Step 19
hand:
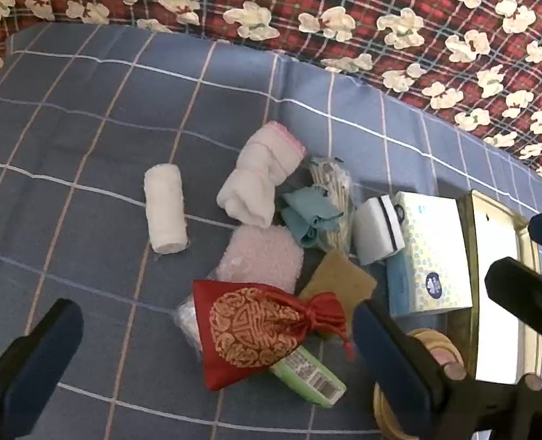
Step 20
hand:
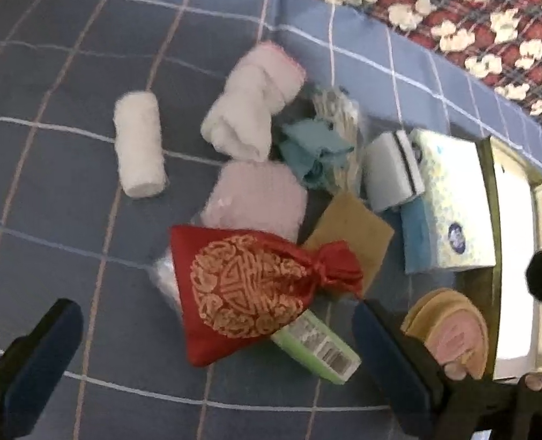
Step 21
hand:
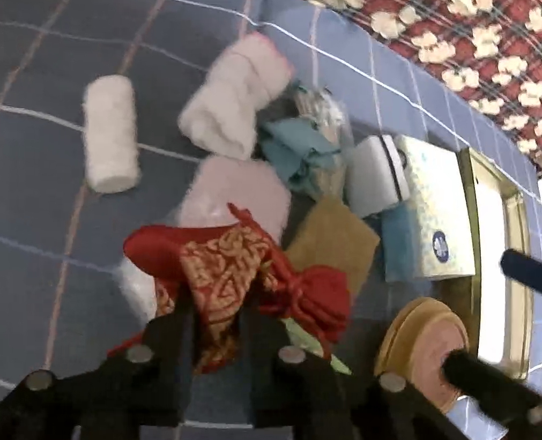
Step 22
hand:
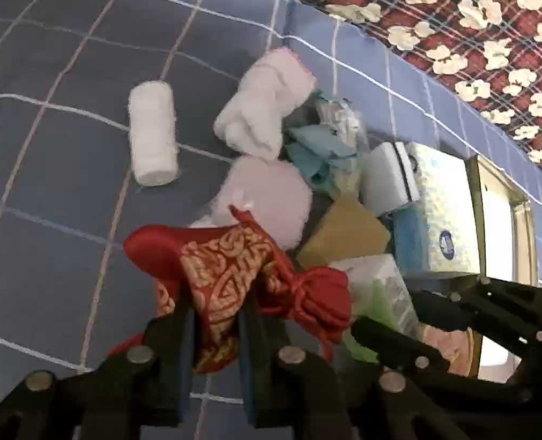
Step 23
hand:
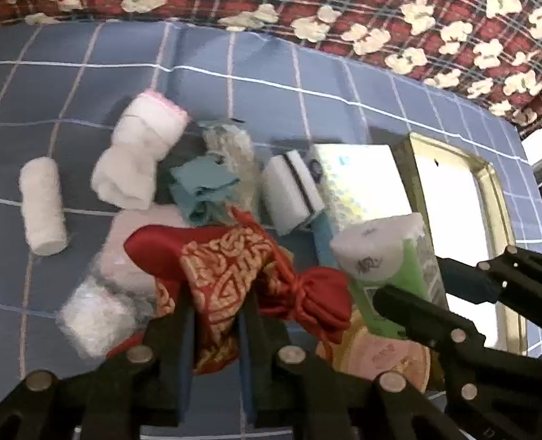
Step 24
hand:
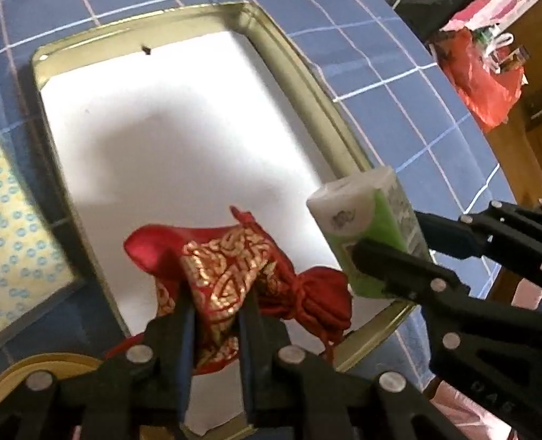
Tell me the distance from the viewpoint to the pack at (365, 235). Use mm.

153 mm

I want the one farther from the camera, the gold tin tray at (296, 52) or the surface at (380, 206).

the gold tin tray at (296, 52)

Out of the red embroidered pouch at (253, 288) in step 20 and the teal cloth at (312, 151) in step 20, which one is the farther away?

the teal cloth

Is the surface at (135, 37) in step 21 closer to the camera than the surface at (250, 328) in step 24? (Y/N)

N

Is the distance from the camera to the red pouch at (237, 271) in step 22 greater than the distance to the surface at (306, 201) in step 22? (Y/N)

N

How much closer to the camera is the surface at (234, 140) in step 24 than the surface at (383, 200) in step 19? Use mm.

74 mm

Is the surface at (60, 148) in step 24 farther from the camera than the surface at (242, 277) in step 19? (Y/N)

N

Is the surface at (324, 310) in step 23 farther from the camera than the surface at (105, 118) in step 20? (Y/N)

N

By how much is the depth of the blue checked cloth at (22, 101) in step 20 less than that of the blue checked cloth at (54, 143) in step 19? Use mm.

74 mm

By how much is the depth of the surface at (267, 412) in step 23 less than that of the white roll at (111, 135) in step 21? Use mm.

118 mm

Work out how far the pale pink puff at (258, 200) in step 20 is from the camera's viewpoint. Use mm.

232 mm

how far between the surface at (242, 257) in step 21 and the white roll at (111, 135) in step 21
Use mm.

130 mm

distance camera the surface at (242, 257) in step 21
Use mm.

120 mm

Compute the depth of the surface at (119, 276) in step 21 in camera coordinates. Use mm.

190 mm

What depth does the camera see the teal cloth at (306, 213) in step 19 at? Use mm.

296 mm

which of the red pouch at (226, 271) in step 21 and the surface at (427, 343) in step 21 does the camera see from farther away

the surface at (427, 343) in step 21

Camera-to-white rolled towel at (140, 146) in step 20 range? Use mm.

218 mm

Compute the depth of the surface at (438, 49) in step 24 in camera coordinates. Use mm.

853 mm

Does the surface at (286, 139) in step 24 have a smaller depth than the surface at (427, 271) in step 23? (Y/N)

N

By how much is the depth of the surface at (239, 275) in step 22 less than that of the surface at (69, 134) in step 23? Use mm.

153 mm

